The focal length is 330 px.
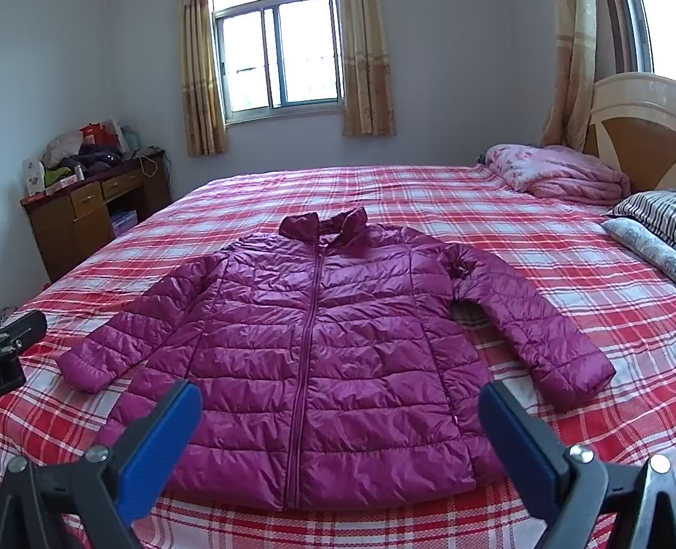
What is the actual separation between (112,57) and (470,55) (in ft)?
9.90

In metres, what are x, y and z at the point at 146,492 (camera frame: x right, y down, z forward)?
(-0.054, 0.061, 0.067)

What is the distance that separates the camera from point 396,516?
0.23 m

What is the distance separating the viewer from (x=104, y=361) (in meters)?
0.38

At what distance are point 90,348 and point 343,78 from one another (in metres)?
2.26

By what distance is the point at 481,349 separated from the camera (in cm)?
37.8

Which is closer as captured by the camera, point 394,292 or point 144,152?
point 394,292

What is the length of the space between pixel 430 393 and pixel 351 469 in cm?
11.3

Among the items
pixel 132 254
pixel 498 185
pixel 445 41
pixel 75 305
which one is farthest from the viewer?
pixel 445 41

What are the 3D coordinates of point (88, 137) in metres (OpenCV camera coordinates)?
(-1.888, -1.065, 1.844)

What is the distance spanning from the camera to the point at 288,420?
301 millimetres

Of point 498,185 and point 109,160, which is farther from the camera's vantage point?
point 109,160

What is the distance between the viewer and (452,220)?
0.81 metres

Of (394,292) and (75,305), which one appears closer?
(394,292)

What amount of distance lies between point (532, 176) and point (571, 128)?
0.65 meters

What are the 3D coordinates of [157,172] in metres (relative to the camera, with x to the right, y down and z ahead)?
(-1.482, -0.858, 2.364)

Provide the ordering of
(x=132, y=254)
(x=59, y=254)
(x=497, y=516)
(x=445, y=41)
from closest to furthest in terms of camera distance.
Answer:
(x=497, y=516) → (x=132, y=254) → (x=59, y=254) → (x=445, y=41)

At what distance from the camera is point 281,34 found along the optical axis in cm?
204.4

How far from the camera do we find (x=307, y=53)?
6.930ft

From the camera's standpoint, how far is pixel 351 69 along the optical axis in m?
1.99

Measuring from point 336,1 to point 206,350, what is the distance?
256.2cm

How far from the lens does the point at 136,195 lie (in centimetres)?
222.5

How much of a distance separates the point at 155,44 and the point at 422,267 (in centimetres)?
295.1
